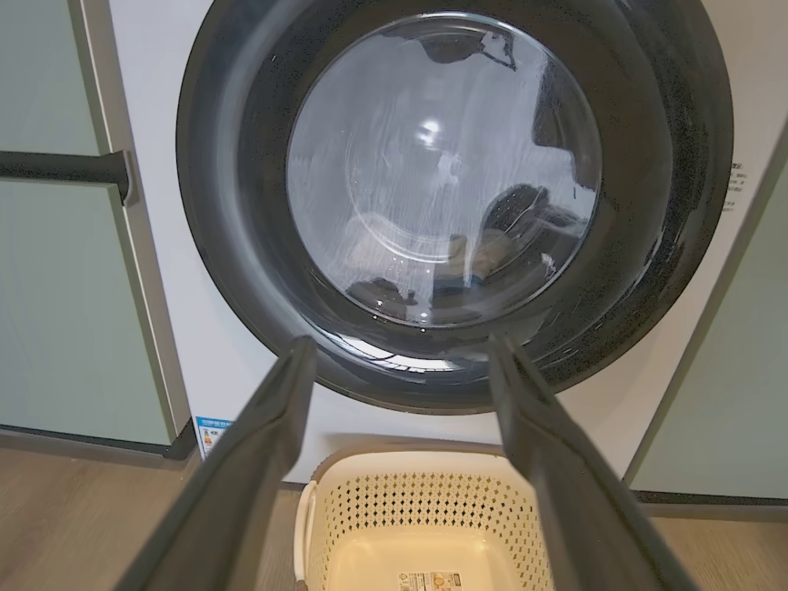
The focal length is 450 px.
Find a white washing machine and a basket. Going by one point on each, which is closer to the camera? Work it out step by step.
White washing machine: pixel (462, 135), depth ≈ 40.9 cm
Basket: pixel (417, 522), depth ≈ 62.8 cm
Depths: 40.9 < 62.8
Closer to the camera: white washing machine
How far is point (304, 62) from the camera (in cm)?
37.5
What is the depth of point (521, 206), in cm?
43.2
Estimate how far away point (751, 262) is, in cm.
44.0
